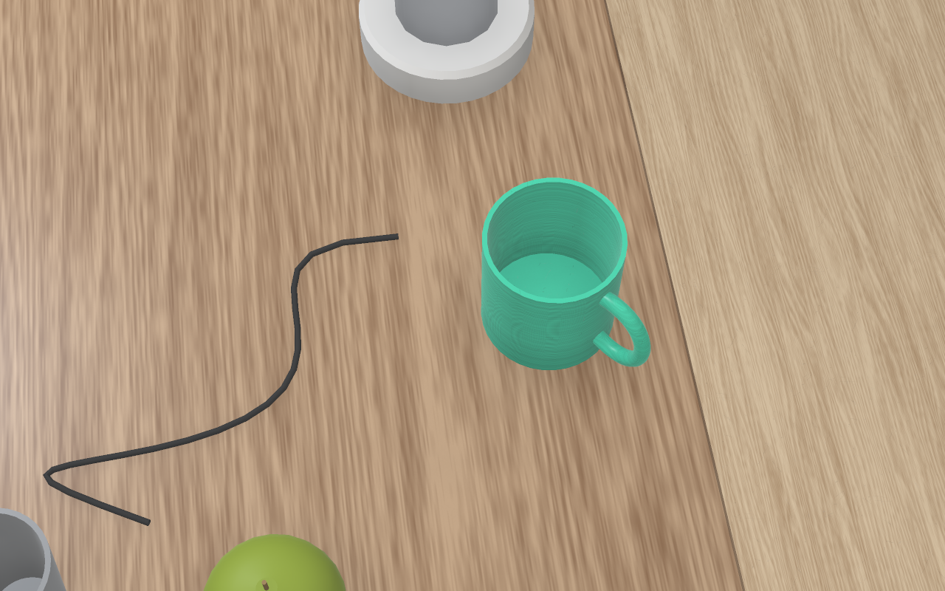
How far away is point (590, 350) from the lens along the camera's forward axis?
89.2 cm

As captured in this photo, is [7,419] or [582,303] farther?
[7,419]

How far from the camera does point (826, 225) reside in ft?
6.148

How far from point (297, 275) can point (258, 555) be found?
0.217 metres

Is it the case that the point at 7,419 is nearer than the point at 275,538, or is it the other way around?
the point at 275,538

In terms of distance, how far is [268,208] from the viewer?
0.953m

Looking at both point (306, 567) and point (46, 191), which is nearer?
point (306, 567)

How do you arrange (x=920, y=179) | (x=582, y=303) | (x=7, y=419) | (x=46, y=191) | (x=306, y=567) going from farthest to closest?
1. (x=920, y=179)
2. (x=46, y=191)
3. (x=7, y=419)
4. (x=582, y=303)
5. (x=306, y=567)

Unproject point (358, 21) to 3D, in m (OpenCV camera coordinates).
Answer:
(-0.081, -0.194, 1.026)

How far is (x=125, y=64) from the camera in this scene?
3.308ft

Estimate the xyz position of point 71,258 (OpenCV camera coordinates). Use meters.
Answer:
(-0.258, -0.024, 0.935)

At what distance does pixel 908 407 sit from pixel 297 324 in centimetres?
106.4

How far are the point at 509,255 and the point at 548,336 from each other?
0.082m

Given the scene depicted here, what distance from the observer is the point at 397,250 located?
93.8 centimetres

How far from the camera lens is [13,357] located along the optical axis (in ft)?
2.957

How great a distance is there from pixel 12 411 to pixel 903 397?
46.80 inches

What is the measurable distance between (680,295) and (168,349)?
102.6 cm

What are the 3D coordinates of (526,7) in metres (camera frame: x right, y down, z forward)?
(0.037, -0.196, 0.988)

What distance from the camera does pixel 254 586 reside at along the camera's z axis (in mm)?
757

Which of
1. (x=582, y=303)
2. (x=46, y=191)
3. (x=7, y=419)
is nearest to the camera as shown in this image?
(x=582, y=303)

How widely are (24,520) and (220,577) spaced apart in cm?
10.7

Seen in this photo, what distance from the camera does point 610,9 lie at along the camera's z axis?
2.041 meters

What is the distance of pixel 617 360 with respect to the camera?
87.2 cm
